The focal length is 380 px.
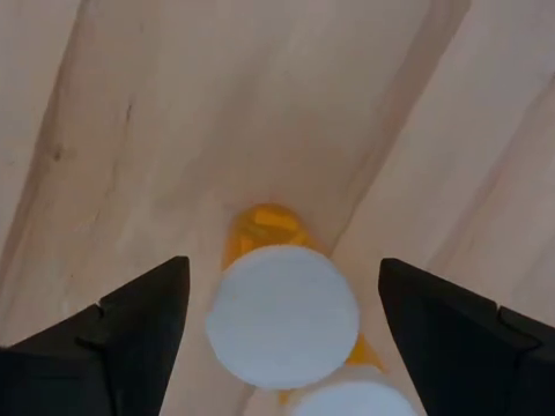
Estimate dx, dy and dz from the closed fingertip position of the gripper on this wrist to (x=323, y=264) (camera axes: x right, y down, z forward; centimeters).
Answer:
(1.0, -0.3, 0.6)

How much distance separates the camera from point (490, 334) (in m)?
0.065

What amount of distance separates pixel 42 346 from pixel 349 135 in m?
0.144

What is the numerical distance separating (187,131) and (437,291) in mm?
120

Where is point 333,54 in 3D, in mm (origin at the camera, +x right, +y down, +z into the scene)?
(23, -65, 160)

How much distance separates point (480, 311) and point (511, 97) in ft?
0.459

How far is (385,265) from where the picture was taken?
4.12 inches

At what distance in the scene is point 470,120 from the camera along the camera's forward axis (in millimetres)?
175

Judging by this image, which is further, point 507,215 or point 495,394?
point 507,215

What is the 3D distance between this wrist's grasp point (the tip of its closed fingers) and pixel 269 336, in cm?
2.2

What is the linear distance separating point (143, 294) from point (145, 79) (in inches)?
4.28

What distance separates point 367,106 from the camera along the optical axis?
16.8 cm

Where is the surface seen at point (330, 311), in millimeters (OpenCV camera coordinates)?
(16, 32, 117)

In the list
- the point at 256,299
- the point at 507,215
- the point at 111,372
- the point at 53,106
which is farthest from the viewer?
the point at 507,215

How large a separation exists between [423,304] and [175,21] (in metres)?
0.138

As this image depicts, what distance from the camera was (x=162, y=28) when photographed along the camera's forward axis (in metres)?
0.150

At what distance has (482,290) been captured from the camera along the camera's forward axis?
7.86 inches

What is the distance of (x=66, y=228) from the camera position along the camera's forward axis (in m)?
0.166

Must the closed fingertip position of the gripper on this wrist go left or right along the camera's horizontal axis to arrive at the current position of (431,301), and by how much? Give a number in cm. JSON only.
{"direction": "right", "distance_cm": 2.9}

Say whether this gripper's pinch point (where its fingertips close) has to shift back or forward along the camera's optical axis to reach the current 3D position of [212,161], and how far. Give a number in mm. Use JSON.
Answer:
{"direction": "forward", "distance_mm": 56}

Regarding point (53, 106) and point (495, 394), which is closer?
point (495, 394)

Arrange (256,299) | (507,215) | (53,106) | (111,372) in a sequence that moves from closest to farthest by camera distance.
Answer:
(111,372), (256,299), (53,106), (507,215)

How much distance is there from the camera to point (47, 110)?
152 mm

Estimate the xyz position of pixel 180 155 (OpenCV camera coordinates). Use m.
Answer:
(-0.043, -0.023, 0.164)

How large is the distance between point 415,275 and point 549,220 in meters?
0.145

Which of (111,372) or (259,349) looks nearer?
(111,372)

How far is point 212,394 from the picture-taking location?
0.649ft
